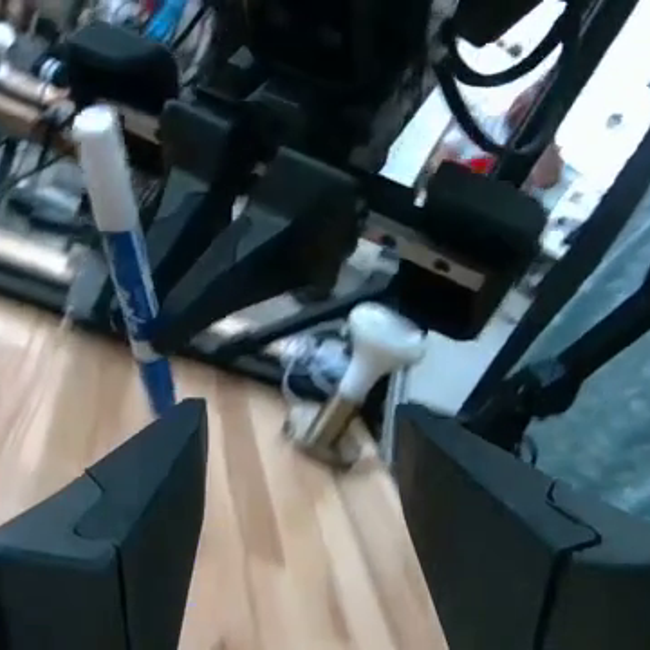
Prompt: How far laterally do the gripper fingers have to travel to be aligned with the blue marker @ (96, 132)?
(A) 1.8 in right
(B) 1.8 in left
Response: (B)

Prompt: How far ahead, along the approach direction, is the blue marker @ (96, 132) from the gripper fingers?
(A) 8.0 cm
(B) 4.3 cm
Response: (B)

